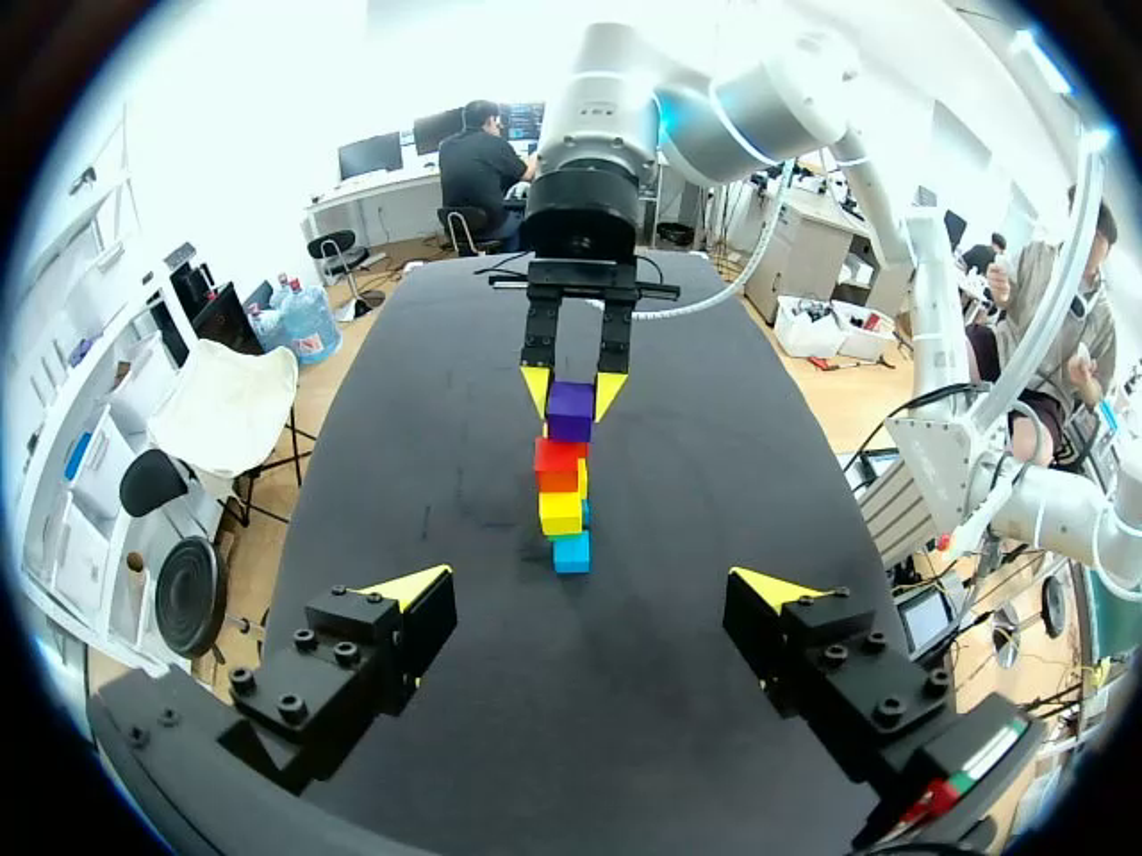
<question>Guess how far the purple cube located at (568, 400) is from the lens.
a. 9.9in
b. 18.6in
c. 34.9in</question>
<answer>a. 9.9in</answer>
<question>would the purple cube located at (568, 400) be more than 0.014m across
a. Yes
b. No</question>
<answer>a. Yes</answer>
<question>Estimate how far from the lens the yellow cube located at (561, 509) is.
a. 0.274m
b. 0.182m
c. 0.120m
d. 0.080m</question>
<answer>a. 0.274m</answer>
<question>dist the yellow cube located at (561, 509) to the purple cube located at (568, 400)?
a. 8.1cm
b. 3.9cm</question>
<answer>a. 8.1cm</answer>
